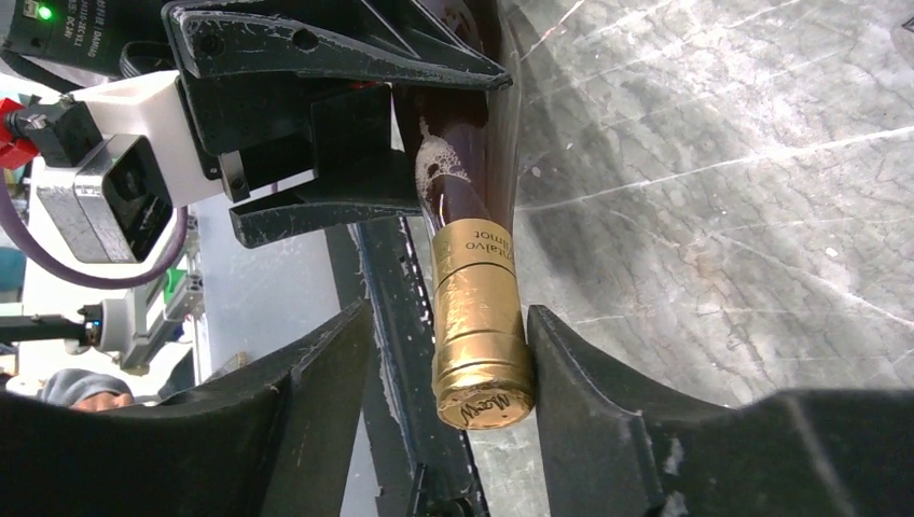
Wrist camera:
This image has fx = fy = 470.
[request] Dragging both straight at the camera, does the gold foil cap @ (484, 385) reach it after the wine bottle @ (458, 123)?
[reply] no
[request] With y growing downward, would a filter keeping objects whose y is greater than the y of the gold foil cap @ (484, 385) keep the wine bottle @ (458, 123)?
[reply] no
